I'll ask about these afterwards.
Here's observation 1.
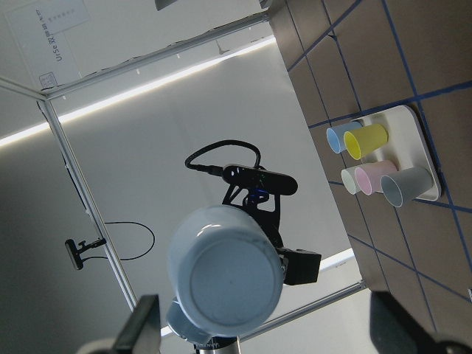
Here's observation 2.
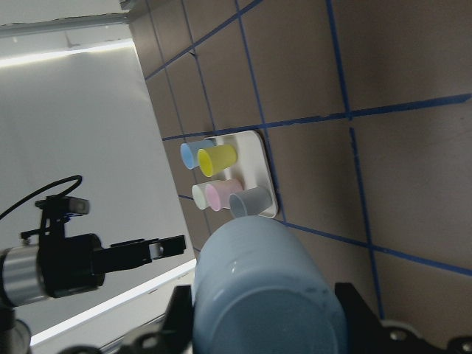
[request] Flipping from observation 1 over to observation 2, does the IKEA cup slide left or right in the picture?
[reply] left
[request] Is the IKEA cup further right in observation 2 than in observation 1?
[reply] no
